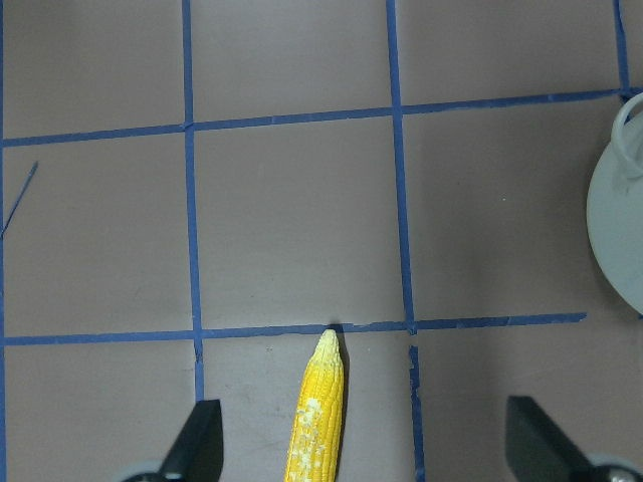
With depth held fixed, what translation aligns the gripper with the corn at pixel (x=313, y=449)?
The move is 23 mm left and 182 mm down.
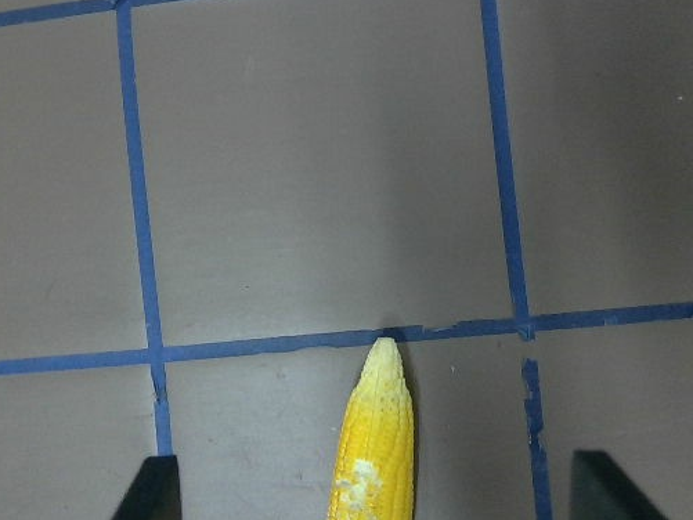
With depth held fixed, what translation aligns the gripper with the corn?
The move is 18 mm right and 109 mm down.
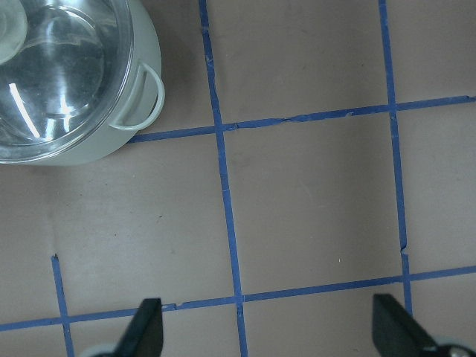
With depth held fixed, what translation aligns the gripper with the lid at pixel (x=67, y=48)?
The move is 225 mm left and 193 mm up.
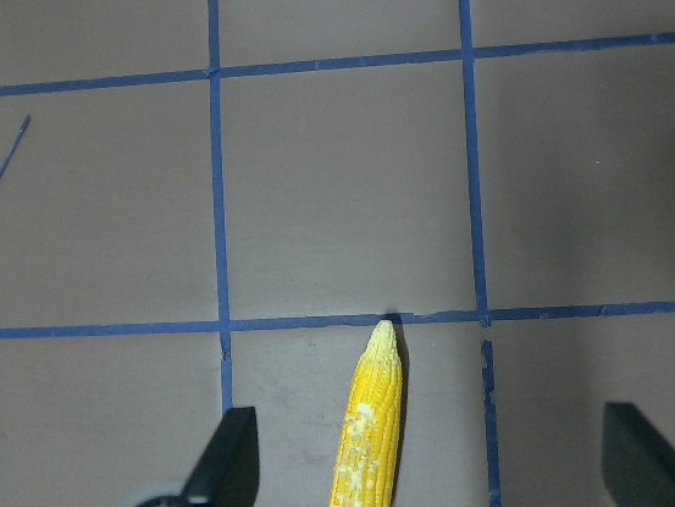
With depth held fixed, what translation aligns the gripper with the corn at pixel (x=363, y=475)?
The move is 28 mm left and 189 mm down.
